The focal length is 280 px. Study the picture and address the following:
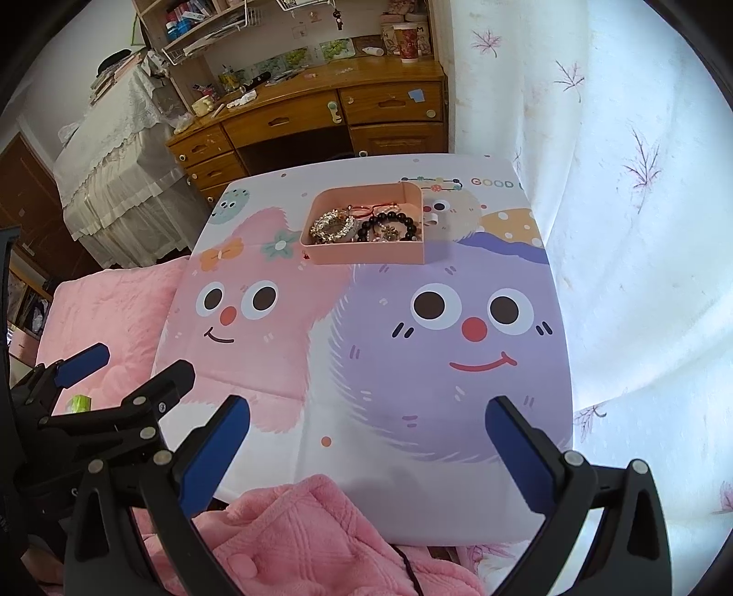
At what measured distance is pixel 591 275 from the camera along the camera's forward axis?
9.03 inches

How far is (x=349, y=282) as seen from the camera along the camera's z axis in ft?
1.296

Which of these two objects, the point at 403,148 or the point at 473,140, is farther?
the point at 403,148

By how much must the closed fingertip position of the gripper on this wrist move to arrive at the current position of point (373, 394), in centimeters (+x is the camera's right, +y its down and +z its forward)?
(0.5, 5.6, 19.2)

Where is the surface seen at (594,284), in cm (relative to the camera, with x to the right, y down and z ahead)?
(24.0, -3.3, 22.3)

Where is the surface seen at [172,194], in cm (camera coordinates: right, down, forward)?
(-98.3, -61.2, 106.5)

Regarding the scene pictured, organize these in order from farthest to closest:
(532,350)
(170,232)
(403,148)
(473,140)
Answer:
(170,232), (403,148), (473,140), (532,350)

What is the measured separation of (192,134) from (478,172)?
3.680 ft

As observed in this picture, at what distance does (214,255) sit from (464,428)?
520mm

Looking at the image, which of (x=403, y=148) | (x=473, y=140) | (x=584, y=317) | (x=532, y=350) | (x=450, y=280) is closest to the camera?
(x=584, y=317)

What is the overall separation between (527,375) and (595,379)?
0.089 metres

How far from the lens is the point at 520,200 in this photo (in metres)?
0.411

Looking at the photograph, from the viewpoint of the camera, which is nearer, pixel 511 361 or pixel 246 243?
pixel 511 361

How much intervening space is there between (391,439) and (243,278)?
1.128 ft

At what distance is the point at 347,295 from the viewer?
38.6 centimetres

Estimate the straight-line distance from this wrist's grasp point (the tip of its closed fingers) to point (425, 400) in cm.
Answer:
19.9

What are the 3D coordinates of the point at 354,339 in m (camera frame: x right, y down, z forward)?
(-0.016, 0.029, 0.356)

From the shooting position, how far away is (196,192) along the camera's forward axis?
1.194m

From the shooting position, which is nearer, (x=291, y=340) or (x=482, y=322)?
(x=482, y=322)

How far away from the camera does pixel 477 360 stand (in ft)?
1.034

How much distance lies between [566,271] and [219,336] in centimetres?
50.8

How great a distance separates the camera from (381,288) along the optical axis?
38.1 cm

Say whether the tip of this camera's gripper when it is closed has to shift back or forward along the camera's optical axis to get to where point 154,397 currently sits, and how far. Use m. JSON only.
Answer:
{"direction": "back", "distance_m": 0.029}

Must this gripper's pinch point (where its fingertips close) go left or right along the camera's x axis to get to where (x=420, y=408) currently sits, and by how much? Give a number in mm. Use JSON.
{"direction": "right", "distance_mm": 59}

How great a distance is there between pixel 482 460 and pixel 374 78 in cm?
98.9

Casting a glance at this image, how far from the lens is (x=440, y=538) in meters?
0.233

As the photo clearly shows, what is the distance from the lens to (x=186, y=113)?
805 millimetres
